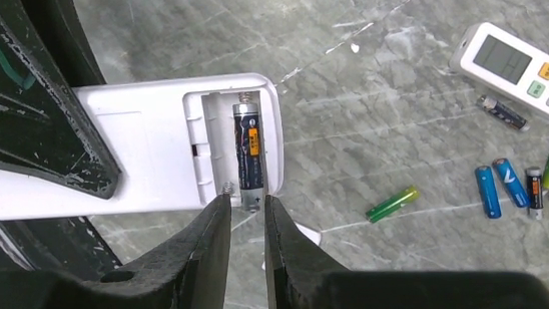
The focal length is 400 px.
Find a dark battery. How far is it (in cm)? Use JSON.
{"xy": [246, 112], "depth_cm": 15.0}
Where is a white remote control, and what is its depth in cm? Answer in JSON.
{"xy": [494, 57], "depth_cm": 27.8}
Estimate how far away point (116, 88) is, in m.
0.148
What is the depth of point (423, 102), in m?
0.304
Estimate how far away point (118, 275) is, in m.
0.076
